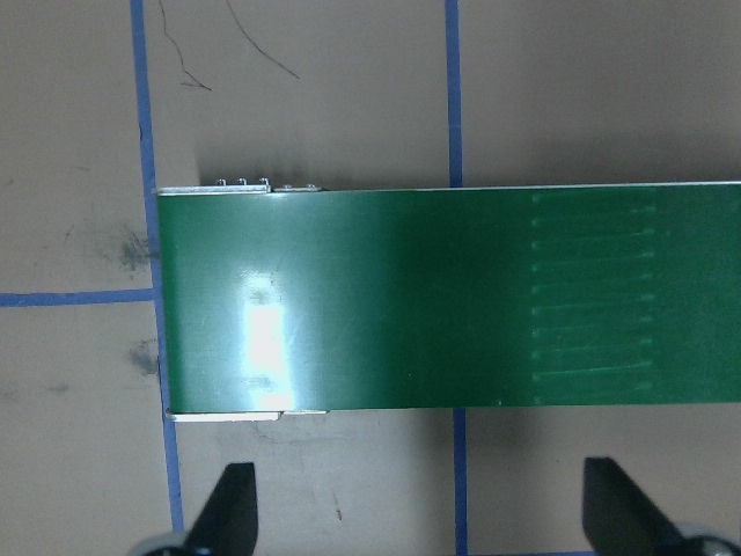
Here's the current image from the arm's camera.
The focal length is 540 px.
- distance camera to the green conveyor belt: 36.6 centimetres
